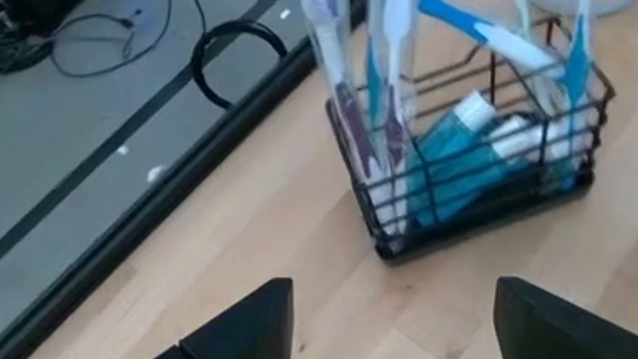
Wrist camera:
[request] How much do the fingers need to go left or right to get in line with the basket at 479,180? (in cm)
[reply] Right by 7.6cm.
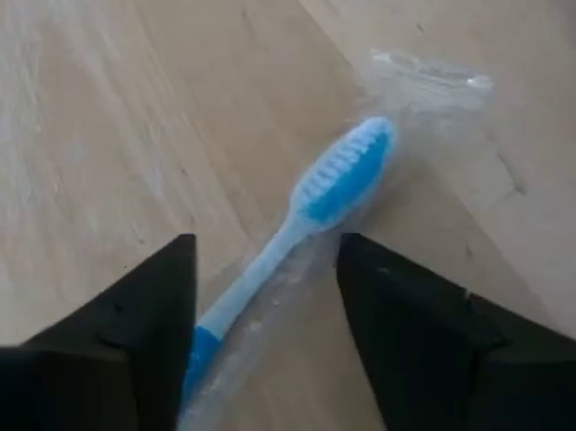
[request] How much do the fingers need to go left or right to get in line with the blue-and-white wrapped toothbrush at 315,204? (in cm)
[reply] Right by 0.9cm.
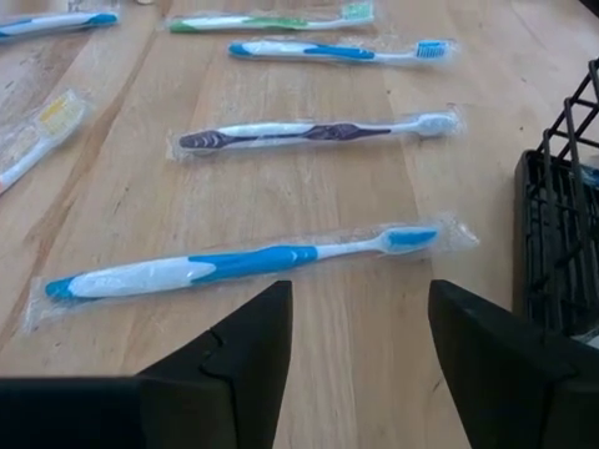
[request] How much do the fingers need to go left or right to get in line with the wrapped blue toothbrush at 246,263? (in cm)
[reply] Left by 4.7cm.
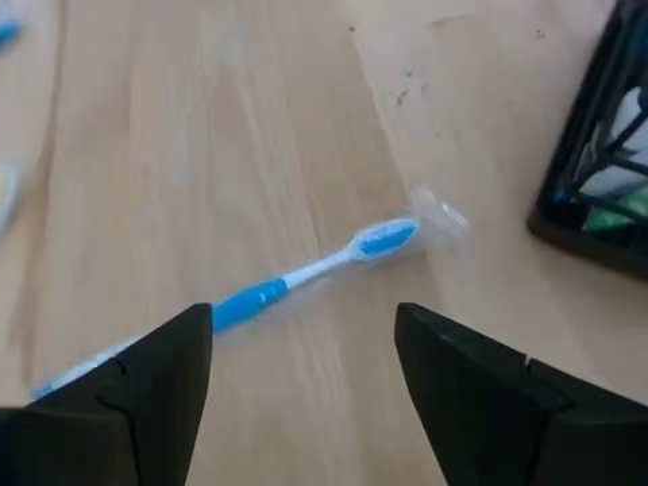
[request] How much do the fingers need to go left or right to get in line with the basket at 624,149? (in cm)
[reply] Right by 11.0cm.
